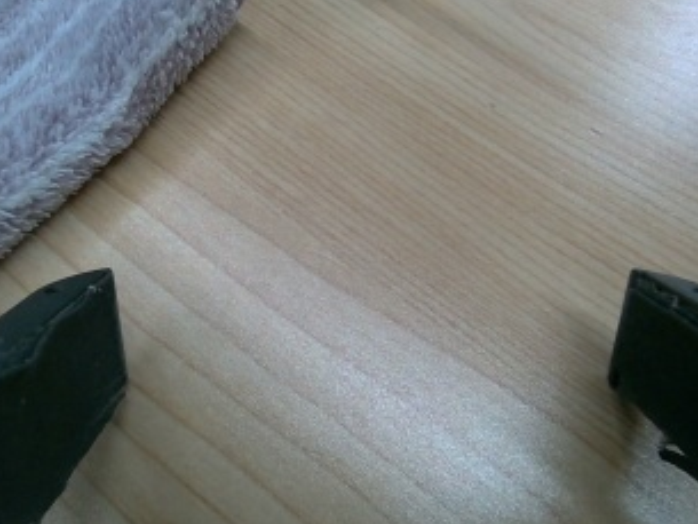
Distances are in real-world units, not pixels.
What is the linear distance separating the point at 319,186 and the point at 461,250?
3.5 cm

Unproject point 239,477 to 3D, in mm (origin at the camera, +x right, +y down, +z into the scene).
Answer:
(-20, 39, 89)

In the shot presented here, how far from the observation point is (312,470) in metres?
0.090

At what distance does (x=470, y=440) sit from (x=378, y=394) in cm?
1.9

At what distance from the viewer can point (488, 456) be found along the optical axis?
0.093 meters

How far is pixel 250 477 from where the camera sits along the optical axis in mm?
89

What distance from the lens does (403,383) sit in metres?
0.098

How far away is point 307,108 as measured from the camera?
126 mm

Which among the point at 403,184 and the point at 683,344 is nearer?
the point at 683,344

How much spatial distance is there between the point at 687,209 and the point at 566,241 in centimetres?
3.1

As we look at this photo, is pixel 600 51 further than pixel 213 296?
Yes

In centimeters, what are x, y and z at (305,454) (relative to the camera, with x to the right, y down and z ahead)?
(-0.8, 3.5, 9.1)

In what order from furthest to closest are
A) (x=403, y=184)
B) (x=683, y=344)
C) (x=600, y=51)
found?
(x=600, y=51) → (x=403, y=184) → (x=683, y=344)

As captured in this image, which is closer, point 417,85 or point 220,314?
point 220,314

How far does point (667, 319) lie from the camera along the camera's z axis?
0.243 ft

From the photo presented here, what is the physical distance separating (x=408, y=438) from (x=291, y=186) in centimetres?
6.0

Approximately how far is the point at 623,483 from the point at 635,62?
10.8cm

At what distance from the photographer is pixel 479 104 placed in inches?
5.08

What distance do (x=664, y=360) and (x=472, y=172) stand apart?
0.059 meters

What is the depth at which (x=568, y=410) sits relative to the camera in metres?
0.097

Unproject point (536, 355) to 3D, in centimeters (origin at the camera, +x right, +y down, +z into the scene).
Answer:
(3.7, 1.9, 10.1)

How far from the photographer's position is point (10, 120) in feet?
0.342

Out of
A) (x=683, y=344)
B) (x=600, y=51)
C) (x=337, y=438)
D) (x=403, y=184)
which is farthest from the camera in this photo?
(x=600, y=51)
